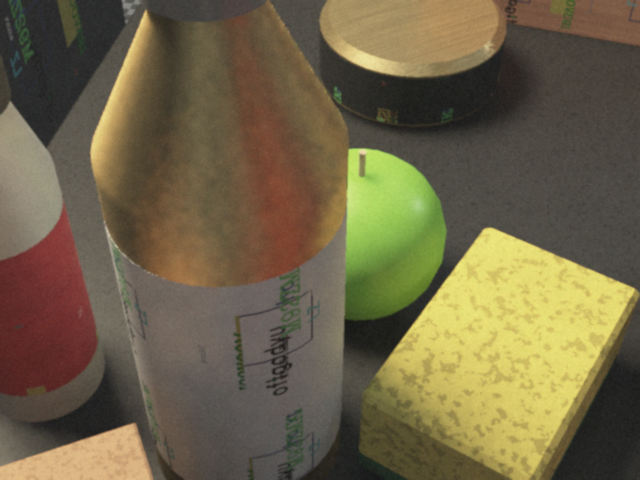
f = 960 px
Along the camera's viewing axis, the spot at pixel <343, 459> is 315 millimeters out.
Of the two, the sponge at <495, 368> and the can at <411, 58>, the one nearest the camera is the sponge.
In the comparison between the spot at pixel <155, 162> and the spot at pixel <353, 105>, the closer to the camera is the spot at pixel <155, 162>.
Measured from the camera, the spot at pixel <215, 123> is 200 millimeters away.
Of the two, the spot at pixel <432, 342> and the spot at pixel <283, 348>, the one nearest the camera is the spot at pixel <283, 348>.
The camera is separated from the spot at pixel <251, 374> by 246 millimeters.
